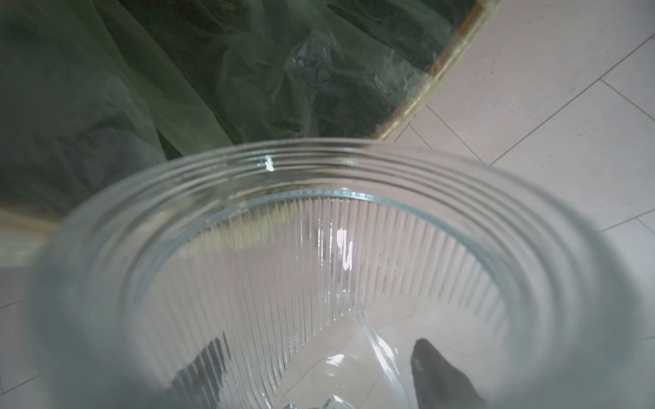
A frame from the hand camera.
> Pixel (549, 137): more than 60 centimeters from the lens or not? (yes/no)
no
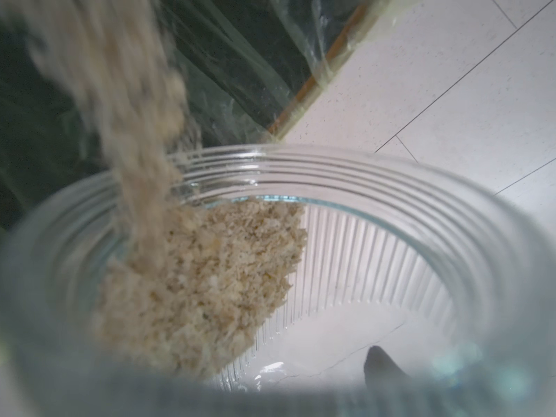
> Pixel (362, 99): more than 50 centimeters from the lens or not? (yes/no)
no
